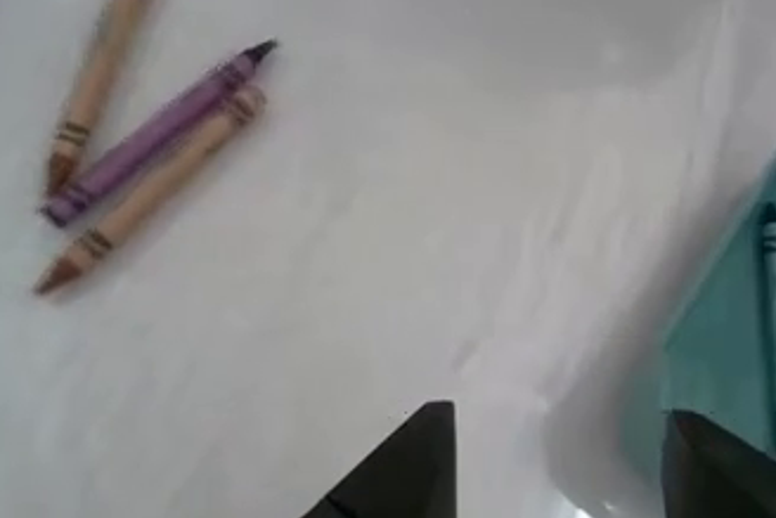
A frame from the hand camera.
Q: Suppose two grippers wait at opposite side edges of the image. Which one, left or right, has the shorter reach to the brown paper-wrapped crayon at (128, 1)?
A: left
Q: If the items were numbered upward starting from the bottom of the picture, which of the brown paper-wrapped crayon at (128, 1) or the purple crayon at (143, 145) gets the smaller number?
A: the purple crayon
